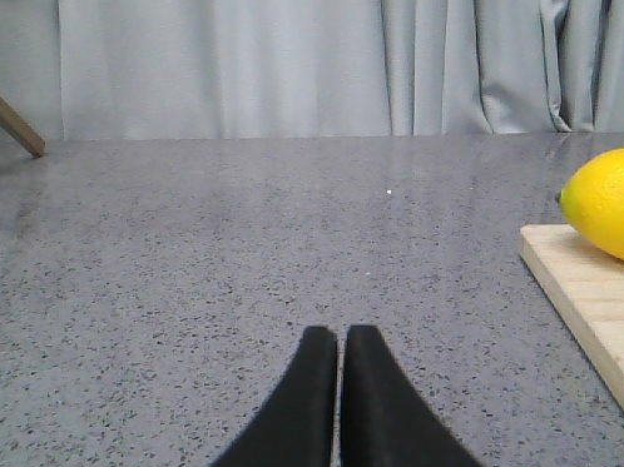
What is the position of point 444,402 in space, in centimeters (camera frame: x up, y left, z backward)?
(-7.1, -5.6, -26.6)

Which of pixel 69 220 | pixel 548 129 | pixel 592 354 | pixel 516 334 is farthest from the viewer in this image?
pixel 548 129

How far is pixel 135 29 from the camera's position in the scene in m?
0.666

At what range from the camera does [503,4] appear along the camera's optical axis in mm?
644

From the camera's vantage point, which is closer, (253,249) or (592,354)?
(592,354)

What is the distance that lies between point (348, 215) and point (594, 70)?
38.8cm

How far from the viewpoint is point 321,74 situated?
0.690 m

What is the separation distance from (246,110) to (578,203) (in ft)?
1.500

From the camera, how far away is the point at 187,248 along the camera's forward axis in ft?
1.400

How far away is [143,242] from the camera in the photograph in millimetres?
441

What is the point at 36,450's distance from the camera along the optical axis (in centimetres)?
25.3

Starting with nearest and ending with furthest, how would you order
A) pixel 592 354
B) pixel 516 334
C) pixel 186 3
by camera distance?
pixel 592 354 → pixel 516 334 → pixel 186 3

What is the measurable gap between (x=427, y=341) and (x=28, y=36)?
576 mm

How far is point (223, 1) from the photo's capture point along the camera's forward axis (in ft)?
2.185

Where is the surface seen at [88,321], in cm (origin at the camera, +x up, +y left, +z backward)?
(-4.6, 11.9, -34.1)

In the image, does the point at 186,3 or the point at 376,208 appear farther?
the point at 186,3

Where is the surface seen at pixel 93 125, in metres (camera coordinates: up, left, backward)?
(0.123, 0.248, -0.711)

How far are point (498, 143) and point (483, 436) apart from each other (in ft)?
1.551

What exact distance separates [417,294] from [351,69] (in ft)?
1.311

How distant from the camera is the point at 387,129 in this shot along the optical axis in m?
0.713

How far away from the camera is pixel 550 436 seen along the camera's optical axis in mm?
244

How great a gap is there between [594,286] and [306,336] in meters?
0.252

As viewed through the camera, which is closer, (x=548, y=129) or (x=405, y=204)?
(x=405, y=204)
